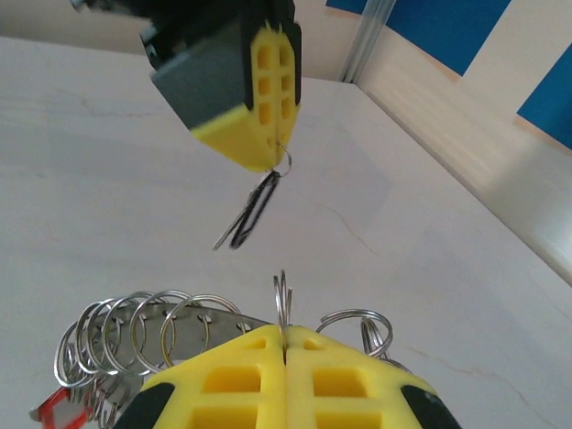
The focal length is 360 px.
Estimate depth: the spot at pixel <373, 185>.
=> About 52.5 centimetres
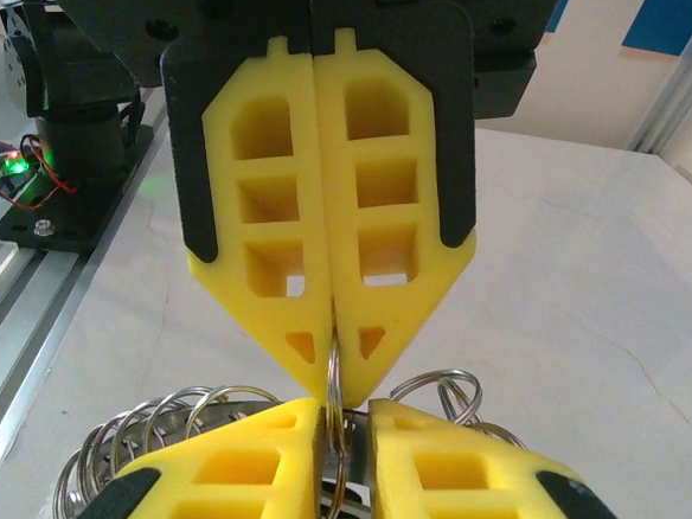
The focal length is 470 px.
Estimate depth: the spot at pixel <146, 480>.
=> About 6.2 centimetres
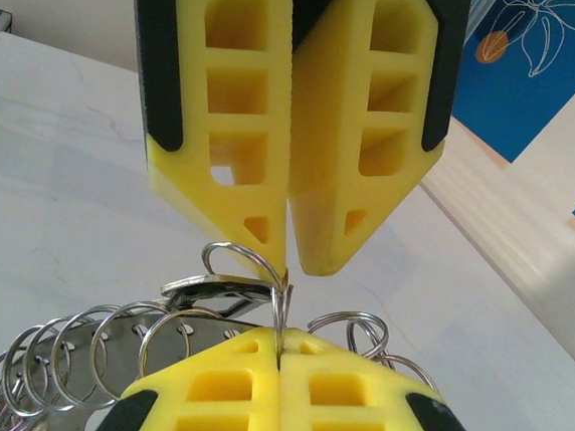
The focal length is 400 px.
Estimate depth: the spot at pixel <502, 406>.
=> About 38.4 centimetres
